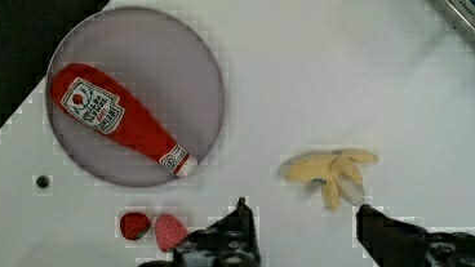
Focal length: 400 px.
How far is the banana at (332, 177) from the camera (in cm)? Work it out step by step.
True span ≈ 7.7 cm
Endpoints: (329, 154), (337, 206)
Apparent span = sqrt((337 - 329)^2 + (206 - 154)^2) = 53 px
Depth = focal length * true span / apparent span = 400 * 7.7 / 53 = 58.1 cm
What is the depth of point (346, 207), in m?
0.586
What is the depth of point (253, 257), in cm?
11.7
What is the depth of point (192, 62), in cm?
57.9
